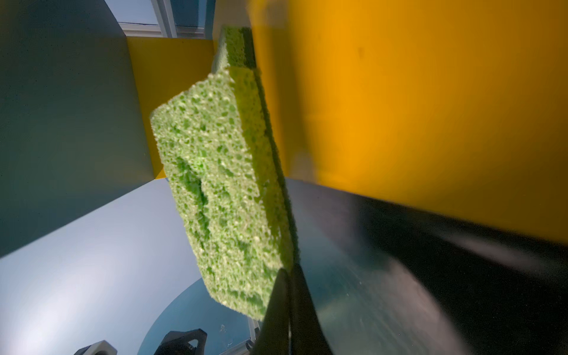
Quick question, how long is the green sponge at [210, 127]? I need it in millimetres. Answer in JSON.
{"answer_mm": 120}
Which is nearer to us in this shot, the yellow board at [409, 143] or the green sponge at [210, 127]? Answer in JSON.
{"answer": "yellow board"}
